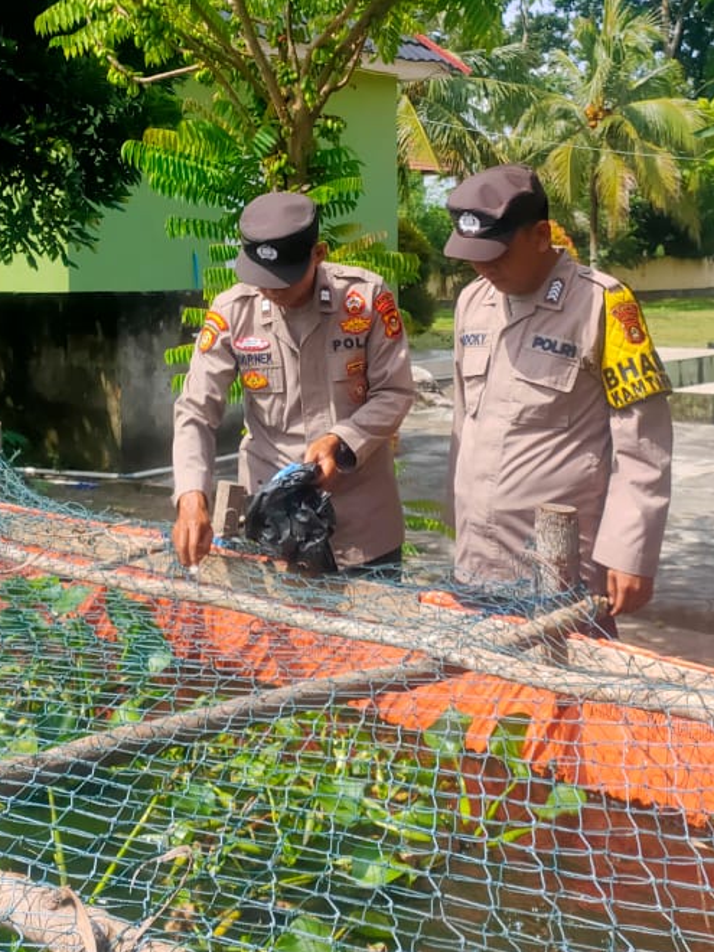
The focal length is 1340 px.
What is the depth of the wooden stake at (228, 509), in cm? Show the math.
Edge pixels: (233, 481), (226, 539)
Physical span ≈ 14.4 cm
Span in pixels = √((233 - 226)² + (539 - 481)²) = 58 px
Distance from the camera = focal length · physical span / span in pixels = 1340 · 14.4 / 58 = 332.7 cm
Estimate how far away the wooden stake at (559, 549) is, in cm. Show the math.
Edge pixels: (556, 503), (556, 595)
Physical span ≈ 19.8 cm
Span in pixels = 595 - 503 = 92 px
Distance from the camera = focal length · physical span / span in pixels = 1340 · 19.8 / 92 = 288.4 cm
